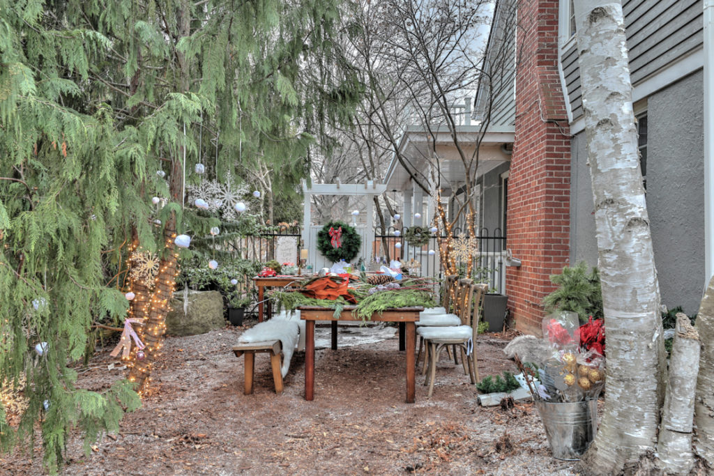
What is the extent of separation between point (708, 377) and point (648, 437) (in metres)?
0.38

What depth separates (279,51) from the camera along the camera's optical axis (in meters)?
5.05

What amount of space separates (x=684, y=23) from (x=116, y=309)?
481 centimetres

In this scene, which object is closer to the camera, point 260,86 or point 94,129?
point 94,129

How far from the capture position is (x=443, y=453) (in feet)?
11.3

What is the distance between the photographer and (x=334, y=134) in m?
15.0

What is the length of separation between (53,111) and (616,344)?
283cm

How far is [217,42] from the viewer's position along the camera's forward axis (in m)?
4.18

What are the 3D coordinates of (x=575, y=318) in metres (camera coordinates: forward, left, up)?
(2.96, -1.21, -0.45)

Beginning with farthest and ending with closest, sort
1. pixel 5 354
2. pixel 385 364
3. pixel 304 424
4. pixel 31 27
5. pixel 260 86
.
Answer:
pixel 385 364 > pixel 260 86 > pixel 304 424 > pixel 31 27 > pixel 5 354

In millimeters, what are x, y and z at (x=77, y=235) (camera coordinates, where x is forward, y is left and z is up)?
(2574, 1343, 13)

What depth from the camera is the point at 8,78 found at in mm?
2232

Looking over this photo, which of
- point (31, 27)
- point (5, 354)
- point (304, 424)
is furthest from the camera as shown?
point (304, 424)

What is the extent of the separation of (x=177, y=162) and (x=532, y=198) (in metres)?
4.74

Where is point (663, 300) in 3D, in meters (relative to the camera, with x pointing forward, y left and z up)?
(4.84, -2.76, -0.56)

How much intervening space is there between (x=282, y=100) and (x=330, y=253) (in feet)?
13.9

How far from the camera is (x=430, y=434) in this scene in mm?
3850

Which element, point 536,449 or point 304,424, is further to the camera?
point 304,424

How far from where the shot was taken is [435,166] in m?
9.43

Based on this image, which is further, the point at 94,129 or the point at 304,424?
the point at 304,424

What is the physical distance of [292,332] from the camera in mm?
5805

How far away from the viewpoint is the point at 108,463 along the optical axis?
331 cm

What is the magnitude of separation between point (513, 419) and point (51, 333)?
3.09 metres
